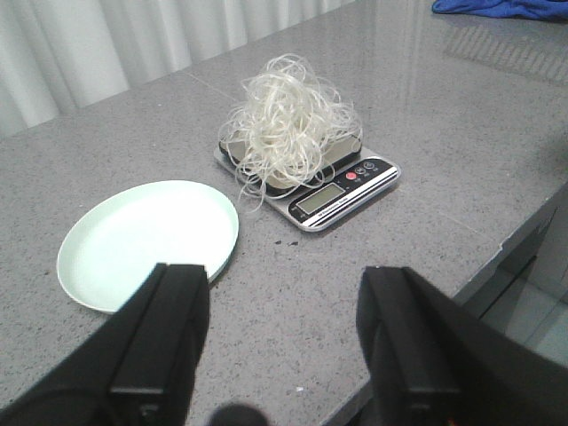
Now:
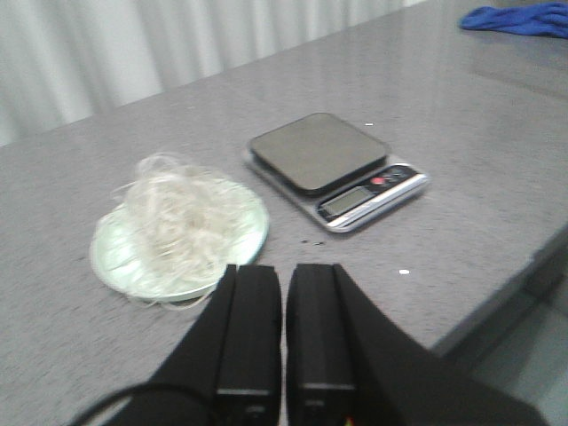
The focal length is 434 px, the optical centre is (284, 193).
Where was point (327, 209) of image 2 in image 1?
[300, 207]
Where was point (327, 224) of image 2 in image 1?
[301, 223]
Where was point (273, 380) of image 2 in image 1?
on the gripper
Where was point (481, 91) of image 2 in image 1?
[453, 77]
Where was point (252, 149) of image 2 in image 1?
[224, 148]
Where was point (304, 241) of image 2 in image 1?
[278, 242]
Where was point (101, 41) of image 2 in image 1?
[61, 39]
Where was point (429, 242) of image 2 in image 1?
[403, 237]
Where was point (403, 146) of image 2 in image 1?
[377, 138]
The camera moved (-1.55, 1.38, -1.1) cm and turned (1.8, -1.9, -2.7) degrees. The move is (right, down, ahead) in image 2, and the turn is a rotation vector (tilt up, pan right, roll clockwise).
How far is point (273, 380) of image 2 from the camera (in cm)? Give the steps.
Match in image 1: it moves with the camera, so can't triangulate
Depth by eye ≈ 7.6 cm
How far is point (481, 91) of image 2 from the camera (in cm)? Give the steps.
Match in image 1: (453, 77)
Lens distortion: small
Without the rotation = (453, 77) rotated by (-1.8, 1.9, 2.7) degrees = (473, 98)
Disparity in x = 473 − 481 = -8 px, too small to triangulate
Depth by eye ≈ 70.7 cm
